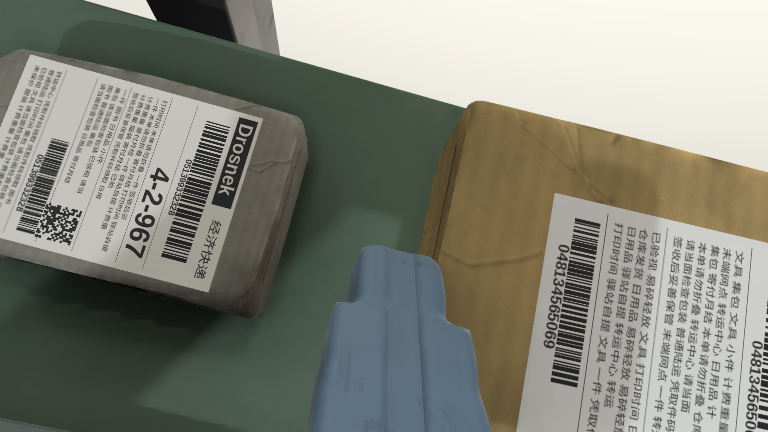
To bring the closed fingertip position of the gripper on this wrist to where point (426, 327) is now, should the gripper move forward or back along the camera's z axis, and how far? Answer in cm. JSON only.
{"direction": "back", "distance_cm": 3.5}

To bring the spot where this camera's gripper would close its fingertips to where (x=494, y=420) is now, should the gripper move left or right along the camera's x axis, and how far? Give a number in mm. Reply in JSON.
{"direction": "right", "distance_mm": 24}

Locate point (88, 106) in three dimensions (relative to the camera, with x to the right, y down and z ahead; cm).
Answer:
(-10.5, -3.9, 21.8)

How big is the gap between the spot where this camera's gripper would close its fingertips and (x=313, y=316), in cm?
11.7

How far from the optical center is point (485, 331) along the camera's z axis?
0.478 ft

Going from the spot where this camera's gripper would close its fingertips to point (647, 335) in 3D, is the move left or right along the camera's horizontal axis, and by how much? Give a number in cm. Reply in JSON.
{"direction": "right", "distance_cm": 6.2}

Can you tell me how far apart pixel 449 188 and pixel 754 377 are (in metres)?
0.087

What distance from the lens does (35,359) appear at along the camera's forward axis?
0.247m

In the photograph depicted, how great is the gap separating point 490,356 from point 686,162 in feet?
0.237

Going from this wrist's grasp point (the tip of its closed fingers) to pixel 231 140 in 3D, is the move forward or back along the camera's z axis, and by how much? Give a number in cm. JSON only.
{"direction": "forward", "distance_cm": 6.9}

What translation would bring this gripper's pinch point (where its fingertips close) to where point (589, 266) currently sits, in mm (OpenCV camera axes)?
(48, -5, -1)

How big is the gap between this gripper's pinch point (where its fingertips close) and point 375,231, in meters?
0.119

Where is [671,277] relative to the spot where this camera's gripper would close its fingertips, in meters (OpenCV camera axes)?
(0.069, -0.002, 0.000)

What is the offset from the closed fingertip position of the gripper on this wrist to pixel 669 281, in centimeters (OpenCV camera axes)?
(6.9, -0.1, 0.0)

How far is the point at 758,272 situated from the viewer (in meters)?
0.154

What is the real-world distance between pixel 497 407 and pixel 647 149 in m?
0.076

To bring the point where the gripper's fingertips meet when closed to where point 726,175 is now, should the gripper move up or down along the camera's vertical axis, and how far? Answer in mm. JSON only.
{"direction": "up", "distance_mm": 28}

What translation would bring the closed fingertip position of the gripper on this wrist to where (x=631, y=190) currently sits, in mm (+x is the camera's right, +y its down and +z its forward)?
(61, -24, 4)

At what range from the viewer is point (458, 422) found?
3.72 inches

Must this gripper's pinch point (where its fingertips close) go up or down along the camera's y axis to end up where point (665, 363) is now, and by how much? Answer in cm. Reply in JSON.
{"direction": "down", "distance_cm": 1.8}
